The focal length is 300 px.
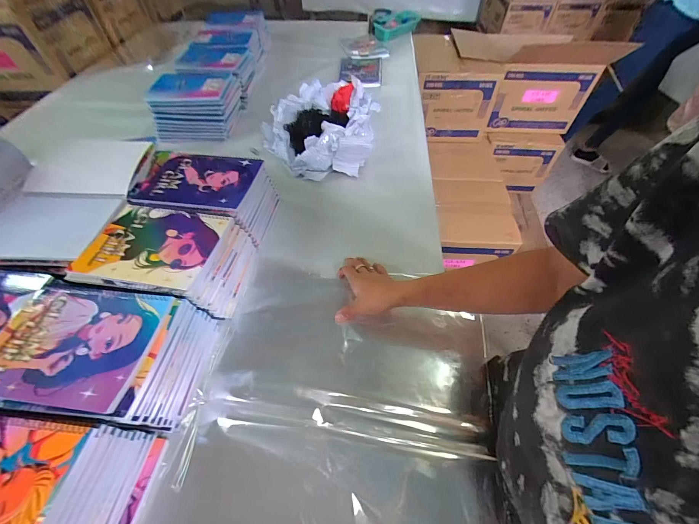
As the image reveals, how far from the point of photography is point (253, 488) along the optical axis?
37.7 cm

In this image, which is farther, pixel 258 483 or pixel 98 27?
pixel 98 27

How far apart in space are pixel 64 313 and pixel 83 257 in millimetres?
96

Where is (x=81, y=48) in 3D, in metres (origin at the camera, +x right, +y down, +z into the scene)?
(-1.010, -0.805, 1.145)

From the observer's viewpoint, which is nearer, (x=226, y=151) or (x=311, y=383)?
(x=311, y=383)

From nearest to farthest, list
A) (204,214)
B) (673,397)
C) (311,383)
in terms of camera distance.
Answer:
(673,397) → (311,383) → (204,214)

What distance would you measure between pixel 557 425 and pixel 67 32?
68.63 inches

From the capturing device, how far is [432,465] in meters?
0.37

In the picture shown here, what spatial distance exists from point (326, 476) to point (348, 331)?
0.651 ft

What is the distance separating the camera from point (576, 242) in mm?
283

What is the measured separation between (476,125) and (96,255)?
4.564 feet

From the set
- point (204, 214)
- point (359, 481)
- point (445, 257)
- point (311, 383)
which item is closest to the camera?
point (359, 481)

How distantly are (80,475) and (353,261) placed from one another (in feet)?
1.39

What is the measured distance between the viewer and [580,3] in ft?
5.81

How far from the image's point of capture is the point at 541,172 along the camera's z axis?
4.866ft

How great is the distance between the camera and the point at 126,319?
1.288ft

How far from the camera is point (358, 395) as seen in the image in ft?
1.40

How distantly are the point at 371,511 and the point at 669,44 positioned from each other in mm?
2193

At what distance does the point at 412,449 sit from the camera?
378mm

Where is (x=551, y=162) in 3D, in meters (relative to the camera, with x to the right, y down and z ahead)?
(0.960, -0.472, 1.443)

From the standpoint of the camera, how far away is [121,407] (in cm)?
33.0

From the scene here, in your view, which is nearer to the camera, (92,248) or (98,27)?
(92,248)

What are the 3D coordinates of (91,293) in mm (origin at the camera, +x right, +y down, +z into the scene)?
(-357, 43, 420)
